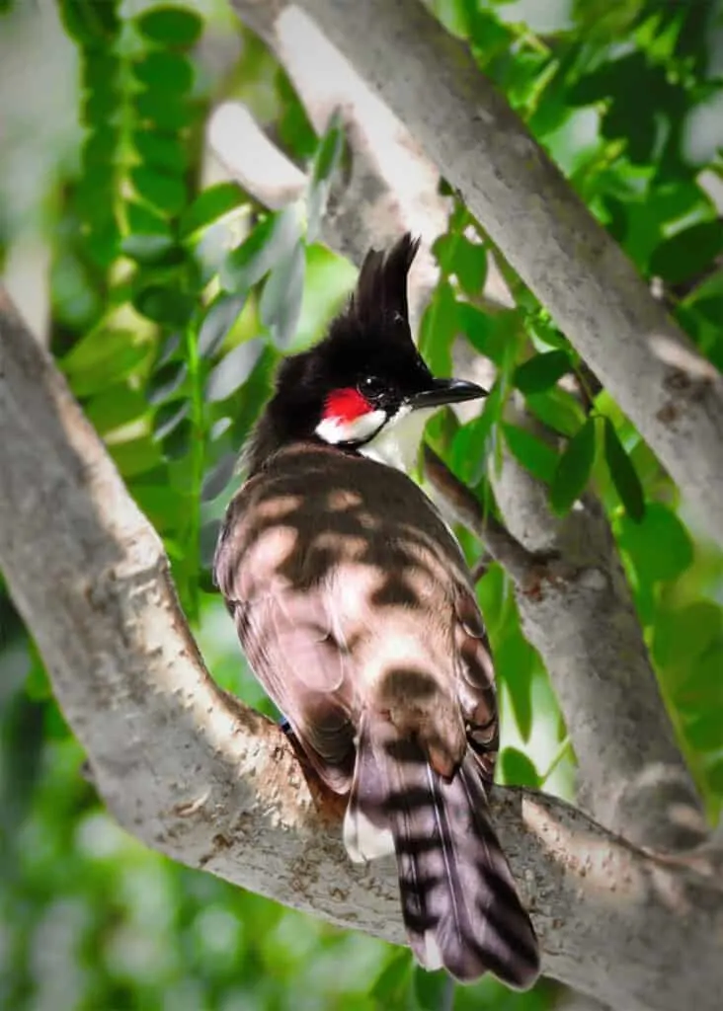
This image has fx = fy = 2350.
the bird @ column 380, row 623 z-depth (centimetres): 56.3
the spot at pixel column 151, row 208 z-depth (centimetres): 73.8
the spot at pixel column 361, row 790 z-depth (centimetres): 51.9
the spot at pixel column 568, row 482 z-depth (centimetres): 62.0
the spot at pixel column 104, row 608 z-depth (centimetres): 45.1
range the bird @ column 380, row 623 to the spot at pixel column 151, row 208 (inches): 8.8
